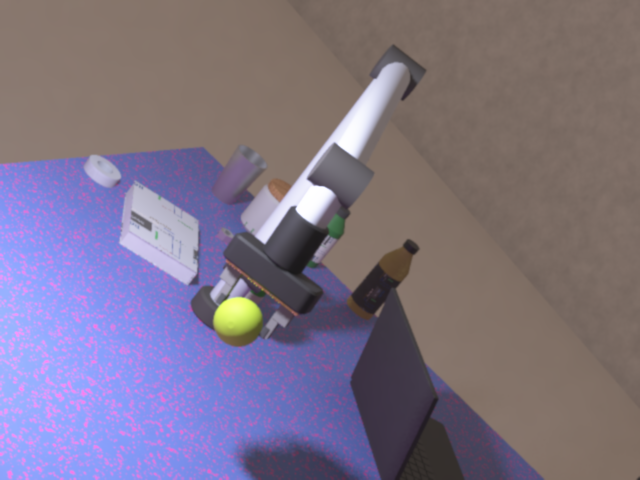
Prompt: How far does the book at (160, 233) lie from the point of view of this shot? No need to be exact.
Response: roughly 2.8 m

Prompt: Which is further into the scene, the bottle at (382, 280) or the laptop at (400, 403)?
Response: the bottle

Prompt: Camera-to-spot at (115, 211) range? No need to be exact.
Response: roughly 2.8 m

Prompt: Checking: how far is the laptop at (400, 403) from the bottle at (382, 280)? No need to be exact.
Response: roughly 0.5 m

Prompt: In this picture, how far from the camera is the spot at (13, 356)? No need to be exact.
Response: roughly 2.2 m

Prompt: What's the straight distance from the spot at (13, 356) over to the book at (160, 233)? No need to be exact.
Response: roughly 0.6 m

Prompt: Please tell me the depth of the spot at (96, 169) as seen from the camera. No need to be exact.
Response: roughly 2.8 m

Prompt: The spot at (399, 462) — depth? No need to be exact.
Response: roughly 2.6 m

